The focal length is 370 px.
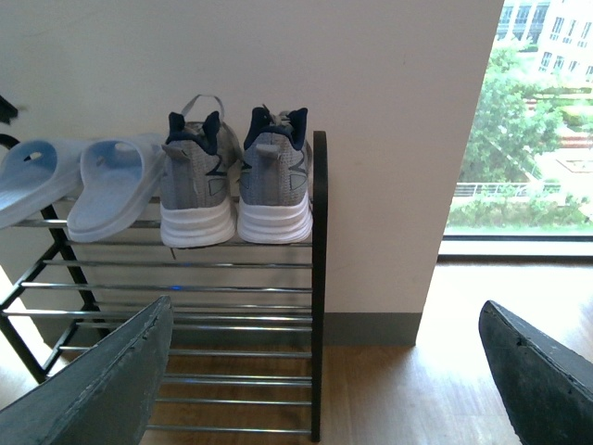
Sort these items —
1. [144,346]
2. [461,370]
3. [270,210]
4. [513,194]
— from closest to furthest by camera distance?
[144,346] → [270,210] → [461,370] → [513,194]

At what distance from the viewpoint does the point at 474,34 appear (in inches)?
19.04

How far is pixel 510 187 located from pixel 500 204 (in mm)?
58

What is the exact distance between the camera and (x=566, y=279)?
1.112 m

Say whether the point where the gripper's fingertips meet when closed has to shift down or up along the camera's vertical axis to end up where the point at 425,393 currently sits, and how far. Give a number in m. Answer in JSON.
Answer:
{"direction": "down", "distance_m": 0.339}

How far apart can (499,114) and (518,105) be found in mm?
47

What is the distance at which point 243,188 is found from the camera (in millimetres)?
385

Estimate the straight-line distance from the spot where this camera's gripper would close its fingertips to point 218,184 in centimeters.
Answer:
30.3

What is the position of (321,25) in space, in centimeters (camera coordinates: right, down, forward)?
(3.1, -26.1, 47.5)

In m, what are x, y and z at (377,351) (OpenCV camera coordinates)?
(0.195, 0.301, 0.886)

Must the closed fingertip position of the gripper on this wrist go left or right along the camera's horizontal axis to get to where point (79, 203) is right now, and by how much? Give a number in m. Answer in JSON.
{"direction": "left", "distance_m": 0.248}

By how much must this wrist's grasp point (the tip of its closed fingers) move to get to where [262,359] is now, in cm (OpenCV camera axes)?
(-8.7, 28.7, 76.0)

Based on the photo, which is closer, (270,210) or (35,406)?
(35,406)

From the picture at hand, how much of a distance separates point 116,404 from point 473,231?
126.7 centimetres

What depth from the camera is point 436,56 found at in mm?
499

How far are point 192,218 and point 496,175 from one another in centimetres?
98.0

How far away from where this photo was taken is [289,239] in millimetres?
384

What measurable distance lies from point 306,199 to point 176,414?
0.622 m

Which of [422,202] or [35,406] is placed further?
[422,202]

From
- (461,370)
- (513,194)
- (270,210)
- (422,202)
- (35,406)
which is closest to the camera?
(35,406)

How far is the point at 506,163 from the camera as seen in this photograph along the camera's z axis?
3.417ft

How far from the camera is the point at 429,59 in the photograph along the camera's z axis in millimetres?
502

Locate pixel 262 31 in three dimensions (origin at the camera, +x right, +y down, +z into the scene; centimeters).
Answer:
(-4.4, -25.5, 47.8)

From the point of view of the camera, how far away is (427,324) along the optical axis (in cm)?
96.1

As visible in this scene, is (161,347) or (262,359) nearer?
(161,347)

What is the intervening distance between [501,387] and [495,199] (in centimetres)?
117.1

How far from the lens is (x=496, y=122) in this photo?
969 millimetres
